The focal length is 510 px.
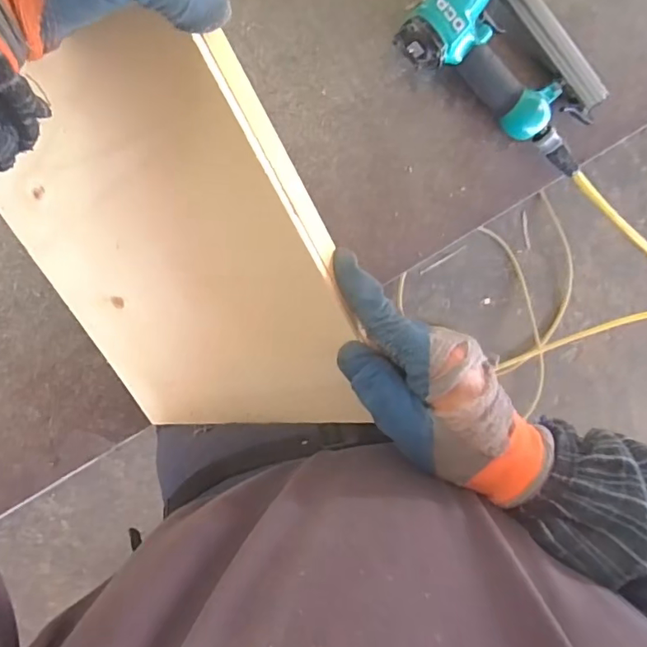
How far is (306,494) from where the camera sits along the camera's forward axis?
30.2cm

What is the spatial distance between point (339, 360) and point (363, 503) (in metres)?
0.09

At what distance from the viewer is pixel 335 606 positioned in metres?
0.23

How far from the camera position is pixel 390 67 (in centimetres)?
58.7

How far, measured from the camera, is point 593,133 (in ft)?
2.21

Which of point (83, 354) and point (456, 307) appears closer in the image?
point (83, 354)

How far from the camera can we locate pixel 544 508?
0.32 m

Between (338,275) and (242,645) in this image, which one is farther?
(338,275)

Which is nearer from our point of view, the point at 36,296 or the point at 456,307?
the point at 36,296

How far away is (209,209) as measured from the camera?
32.8 cm

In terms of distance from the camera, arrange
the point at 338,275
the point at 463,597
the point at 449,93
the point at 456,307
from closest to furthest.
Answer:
1. the point at 463,597
2. the point at 338,275
3. the point at 449,93
4. the point at 456,307

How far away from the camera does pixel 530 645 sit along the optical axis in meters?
0.23

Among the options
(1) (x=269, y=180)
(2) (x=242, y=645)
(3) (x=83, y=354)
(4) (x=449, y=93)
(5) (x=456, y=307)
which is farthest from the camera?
(5) (x=456, y=307)

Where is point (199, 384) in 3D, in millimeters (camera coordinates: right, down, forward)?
(-120, 56, 468)

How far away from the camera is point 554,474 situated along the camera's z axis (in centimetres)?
32.3

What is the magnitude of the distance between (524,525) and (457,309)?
120.4 cm

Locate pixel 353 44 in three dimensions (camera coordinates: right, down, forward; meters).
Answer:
(0.028, -0.316, 0.576)

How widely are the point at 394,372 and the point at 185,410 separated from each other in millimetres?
261

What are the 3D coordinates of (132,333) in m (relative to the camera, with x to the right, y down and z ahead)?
(-0.186, 0.009, 0.466)

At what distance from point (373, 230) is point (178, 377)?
28.7cm

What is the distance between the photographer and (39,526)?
50.45 inches

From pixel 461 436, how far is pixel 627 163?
62.60 inches

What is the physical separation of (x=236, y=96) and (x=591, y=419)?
1.74m
